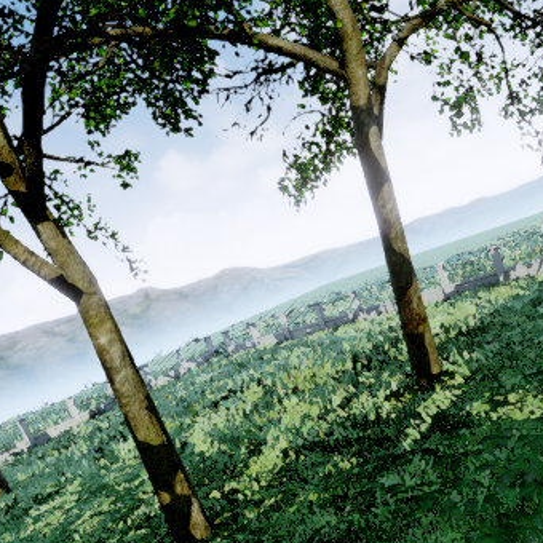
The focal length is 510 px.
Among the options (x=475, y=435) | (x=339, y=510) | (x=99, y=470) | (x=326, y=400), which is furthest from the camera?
(x=99, y=470)

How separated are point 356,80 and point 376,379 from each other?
9.65 meters

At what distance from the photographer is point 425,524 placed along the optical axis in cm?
798

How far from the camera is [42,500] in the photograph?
19.7m

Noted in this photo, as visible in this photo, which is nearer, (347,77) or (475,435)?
(475,435)

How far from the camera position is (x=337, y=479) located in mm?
11142

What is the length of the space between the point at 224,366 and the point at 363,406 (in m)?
21.8

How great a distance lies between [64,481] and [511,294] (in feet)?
71.5

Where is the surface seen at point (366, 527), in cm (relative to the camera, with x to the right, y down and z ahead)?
(174, 464, 868)

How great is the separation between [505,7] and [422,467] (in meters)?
17.2

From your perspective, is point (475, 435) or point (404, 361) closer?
point (475, 435)

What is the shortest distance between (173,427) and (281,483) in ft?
40.7

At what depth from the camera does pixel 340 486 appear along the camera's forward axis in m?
10.6

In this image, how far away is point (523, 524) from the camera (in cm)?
688

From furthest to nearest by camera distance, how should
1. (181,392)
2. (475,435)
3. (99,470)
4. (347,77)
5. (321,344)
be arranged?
(181,392) > (321,344) > (99,470) > (347,77) > (475,435)

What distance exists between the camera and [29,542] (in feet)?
49.6

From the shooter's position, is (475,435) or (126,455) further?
(126,455)

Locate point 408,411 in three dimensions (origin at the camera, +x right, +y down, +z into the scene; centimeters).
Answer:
(374, 382, 1320)

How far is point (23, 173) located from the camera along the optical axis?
1195 centimetres

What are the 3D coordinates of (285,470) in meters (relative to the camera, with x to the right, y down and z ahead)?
(0.41, 5.25, 13.01)

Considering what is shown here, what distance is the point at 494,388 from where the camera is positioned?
12.8 metres

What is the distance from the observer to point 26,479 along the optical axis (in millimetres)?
23242

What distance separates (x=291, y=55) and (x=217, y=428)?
41.3 ft
